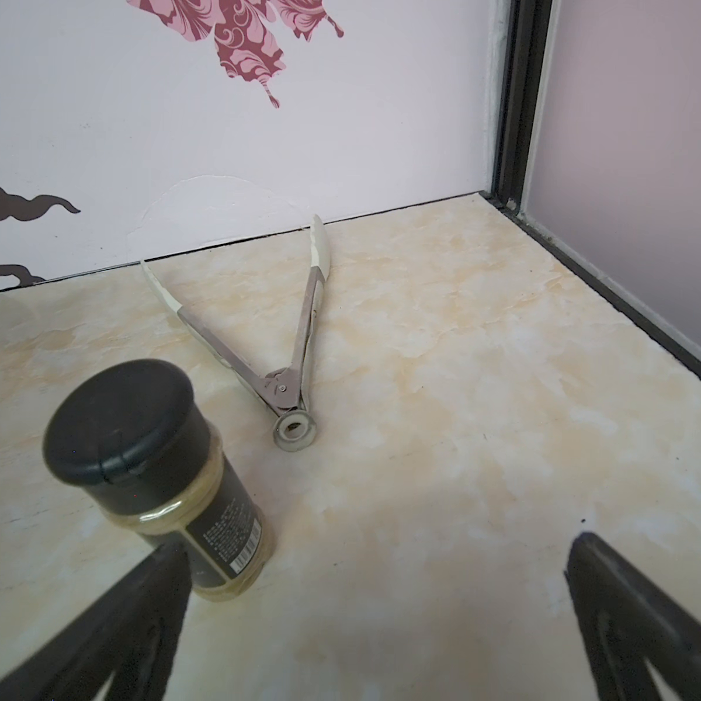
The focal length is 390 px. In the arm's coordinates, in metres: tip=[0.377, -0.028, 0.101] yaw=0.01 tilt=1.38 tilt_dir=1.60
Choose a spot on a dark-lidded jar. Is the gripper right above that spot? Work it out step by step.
Dark-lidded jar: pixel (156, 461)
Going straight down, the gripper lands at: (397, 676)
Gap right in the picture ≈ -0.062 m
Gap up in the picture ≈ 0.025 m
Picture right, in the arm's axes = (cos(yaw), sin(yaw)) = (cos(0.01), sin(0.01)) = (1.000, 0.010)
Picture up, in the arm's axes = (-sin(yaw), cos(yaw)) = (-0.010, 1.000)
Move = gap right × picture right + gap up × picture up = -0.062 × (1.000, 0.010) + 0.025 × (-0.010, 1.000) = (-0.062, 0.024) m
Target = tip + move = (0.377, -0.028) + (-0.062, 0.024) = (0.315, -0.004) m
Length of the move = √((-0.062)² + 0.024²) = 0.066 m
Lined up (within 0.02 m)? 0.066 ≥ 0.02, so no
